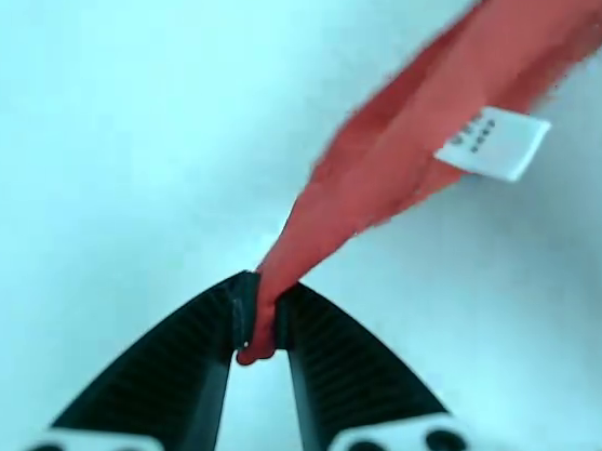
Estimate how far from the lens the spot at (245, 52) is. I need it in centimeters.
31.0 cm

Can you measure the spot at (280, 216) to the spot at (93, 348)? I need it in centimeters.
17.3 cm

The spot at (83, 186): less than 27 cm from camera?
no

